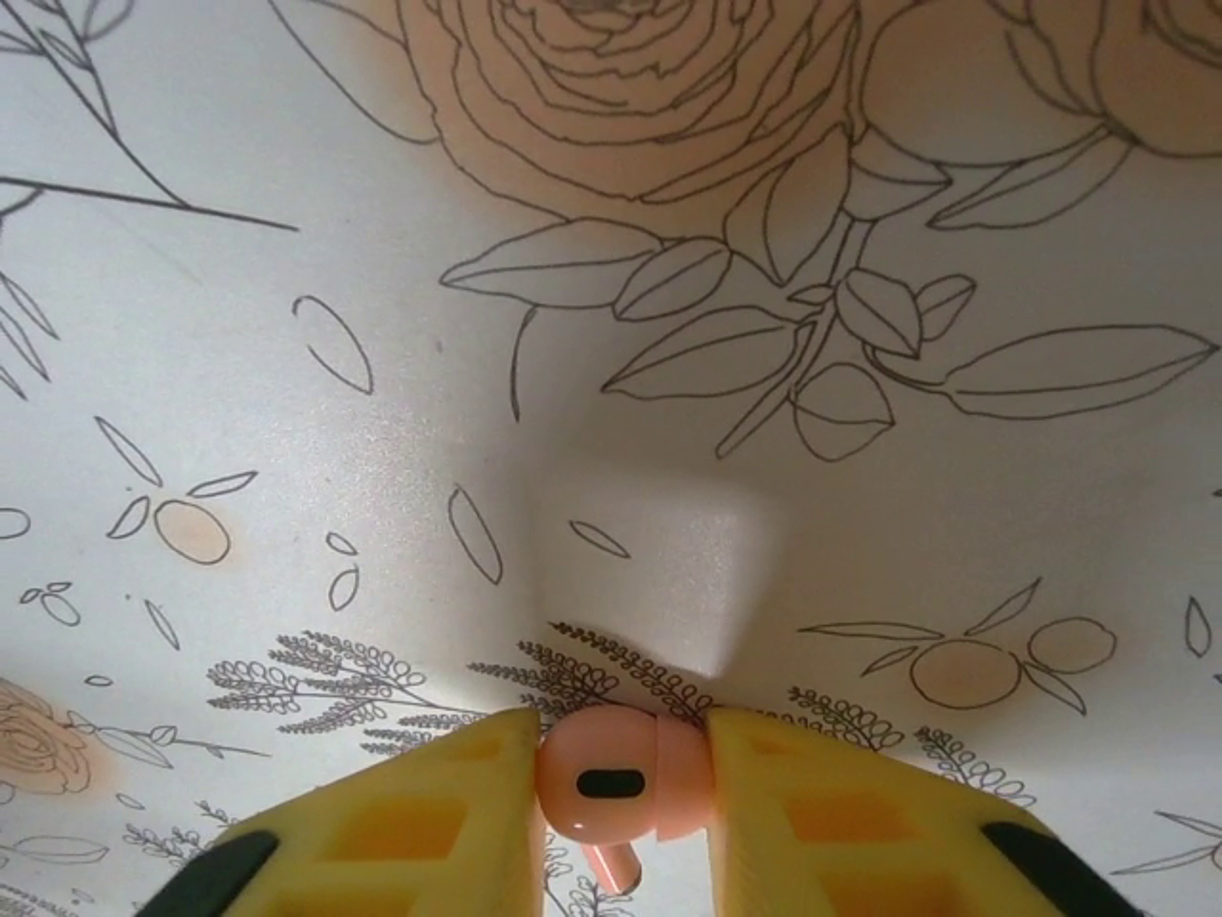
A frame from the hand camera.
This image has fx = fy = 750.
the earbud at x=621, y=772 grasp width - 2.0 cm.
